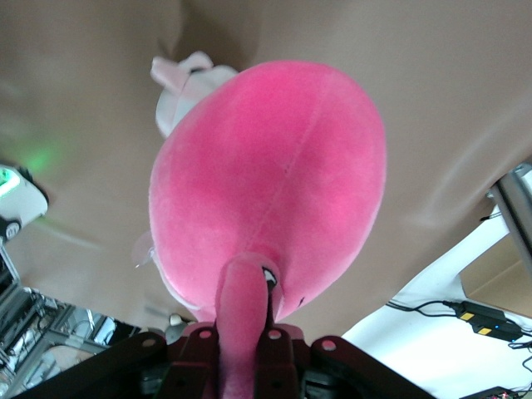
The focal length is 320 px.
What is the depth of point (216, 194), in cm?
14.8
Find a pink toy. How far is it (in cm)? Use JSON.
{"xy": [268, 174], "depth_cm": 14.9}
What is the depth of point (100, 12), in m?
0.493
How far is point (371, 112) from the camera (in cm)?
17.5
